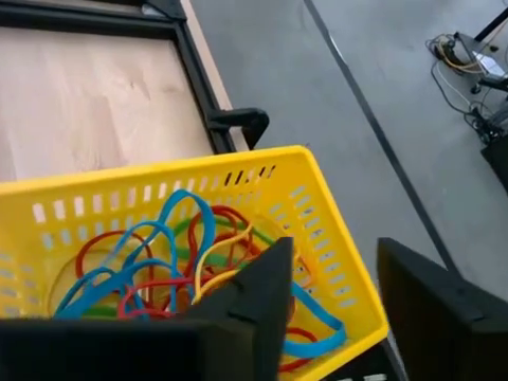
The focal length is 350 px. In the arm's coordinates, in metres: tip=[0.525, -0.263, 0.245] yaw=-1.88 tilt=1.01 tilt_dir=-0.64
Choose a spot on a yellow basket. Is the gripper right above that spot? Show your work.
Yellow basket: pixel (35, 217)
Where the gripper would land: (182, 351)
Error right in the picture ≈ -0.095 m
Error up in the picture ≈ 0.022 m
Picture right, in the arm's axes = (cos(yaw), sin(yaw)) = (cos(-1.88), sin(-1.88)) = (-0.304, -0.953)
Picture up, in the arm's axes = (-sin(yaw), cos(yaw)) = (0.953, -0.304)
Move = error right · picture right + error up · picture up = -0.095 · (-0.304, -0.953) + 0.022 · (0.953, -0.304) = (0.050, 0.084) m
Goal = tip + move = (0.525, -0.263) + (0.050, 0.084) = (0.575, -0.179) m
Length of the move = √(0.050² + 0.084²) = 0.098 m
Lined up (within 0.02 m)? 0.098 ≥ 0.02, so no
